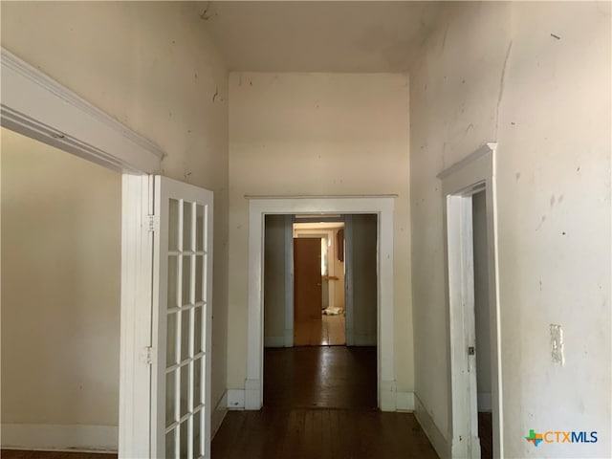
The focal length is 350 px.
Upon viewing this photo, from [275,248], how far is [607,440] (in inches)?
200

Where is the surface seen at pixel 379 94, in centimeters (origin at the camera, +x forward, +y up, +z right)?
(356, 137, 74)

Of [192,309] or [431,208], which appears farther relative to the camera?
[431,208]

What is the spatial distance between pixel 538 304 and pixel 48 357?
3.43 m

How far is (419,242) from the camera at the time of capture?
3.18 m

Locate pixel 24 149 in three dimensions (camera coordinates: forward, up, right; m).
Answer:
(2.86, 0.65, -2.29)

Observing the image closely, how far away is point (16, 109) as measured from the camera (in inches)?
42.3

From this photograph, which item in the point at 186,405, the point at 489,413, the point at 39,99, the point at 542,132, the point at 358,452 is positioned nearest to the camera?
the point at 39,99

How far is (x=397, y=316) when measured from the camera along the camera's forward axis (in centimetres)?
345

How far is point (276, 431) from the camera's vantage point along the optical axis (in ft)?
9.86

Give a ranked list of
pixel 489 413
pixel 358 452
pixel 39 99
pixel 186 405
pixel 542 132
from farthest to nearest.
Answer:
1. pixel 489 413
2. pixel 358 452
3. pixel 186 405
4. pixel 542 132
5. pixel 39 99

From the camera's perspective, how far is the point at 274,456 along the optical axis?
2.65m

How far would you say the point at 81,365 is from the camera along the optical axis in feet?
9.25

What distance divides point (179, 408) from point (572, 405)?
200 centimetres

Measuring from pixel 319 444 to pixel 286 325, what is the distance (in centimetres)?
312

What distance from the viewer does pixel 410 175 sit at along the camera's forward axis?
3.47 metres

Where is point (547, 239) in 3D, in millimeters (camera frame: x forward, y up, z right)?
(1422, -41, 975)

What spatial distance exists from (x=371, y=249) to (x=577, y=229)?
15.4 ft

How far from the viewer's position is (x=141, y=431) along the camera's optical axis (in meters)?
1.82

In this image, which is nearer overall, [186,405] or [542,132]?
[542,132]

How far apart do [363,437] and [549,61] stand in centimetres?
287

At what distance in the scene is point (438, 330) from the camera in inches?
106

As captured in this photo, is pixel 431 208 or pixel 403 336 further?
pixel 403 336
